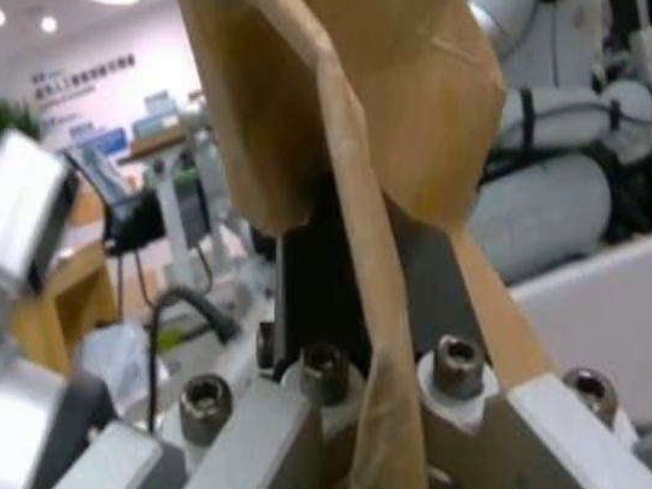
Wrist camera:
Which object has the greater depth, point column 44, row 417 or point column 589, row 280? -> Point column 589, row 280
Need depth of point column 561, row 29 from the camera. No need to be exact. Write numbers in words. -> Forty-two inches
I need to know which of point column 97, row 275 and point column 153, row 208 is farther from the camera. -> Point column 153, row 208
